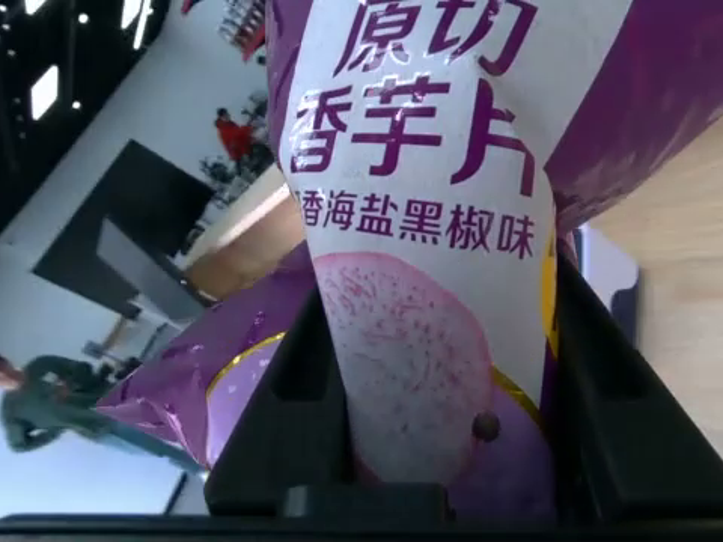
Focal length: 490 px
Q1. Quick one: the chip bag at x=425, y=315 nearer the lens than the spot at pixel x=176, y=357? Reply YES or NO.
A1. YES

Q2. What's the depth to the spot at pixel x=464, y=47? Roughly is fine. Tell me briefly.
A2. From the lens, the spot at pixel x=464, y=47 is about 8 cm away.

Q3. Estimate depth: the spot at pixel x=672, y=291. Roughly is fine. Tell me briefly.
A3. From the viewpoint of this photo, the spot at pixel x=672, y=291 is 32 cm away.

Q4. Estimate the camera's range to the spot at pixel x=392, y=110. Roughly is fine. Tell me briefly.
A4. Along the camera's viewing axis, the spot at pixel x=392, y=110 is 8 cm out.

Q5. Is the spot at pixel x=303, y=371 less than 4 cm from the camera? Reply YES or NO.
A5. NO

